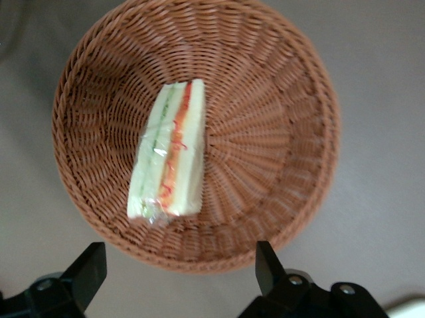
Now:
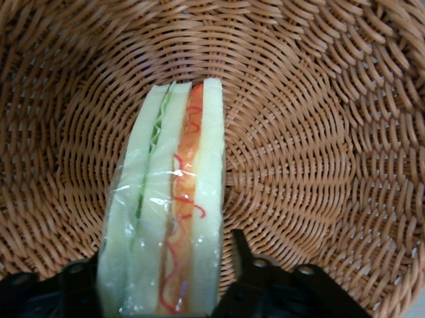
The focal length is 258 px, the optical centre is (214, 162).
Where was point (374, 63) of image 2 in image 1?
[291, 67]
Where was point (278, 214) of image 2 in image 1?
[243, 161]
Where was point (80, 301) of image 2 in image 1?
on the gripper
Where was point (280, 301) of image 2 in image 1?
on the gripper
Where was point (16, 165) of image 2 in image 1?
[86, 134]
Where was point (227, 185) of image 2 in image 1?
[210, 144]
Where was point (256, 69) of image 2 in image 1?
[225, 73]
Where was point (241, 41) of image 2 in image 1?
[216, 56]
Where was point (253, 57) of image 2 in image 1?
[223, 66]
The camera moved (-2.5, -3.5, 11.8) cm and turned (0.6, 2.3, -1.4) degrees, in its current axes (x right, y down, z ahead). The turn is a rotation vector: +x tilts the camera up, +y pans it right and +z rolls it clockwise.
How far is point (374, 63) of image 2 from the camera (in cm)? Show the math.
Same point in image 1: (291, 67)
Lens distortion: small
With the camera's turn undone = (291, 67) rotated by (-0.6, -2.3, 1.4) degrees = (282, 73)
Shift in x = 282 − 374 = -92 px
Pixels from centre = 282 − 214 = 68 px
Depth = (focal length × move right − pixels from centre × move ahead) / shift = (258 × (-2.5) − 68 × 11.8) / (-92) = (-645 − 802.4) / (-92) = -1447.4 / (-92) = 15.7 cm
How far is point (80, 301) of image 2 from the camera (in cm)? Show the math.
Same point in image 1: it moves with the camera, so can't triangulate
Depth by eye ≈ 8.7 cm
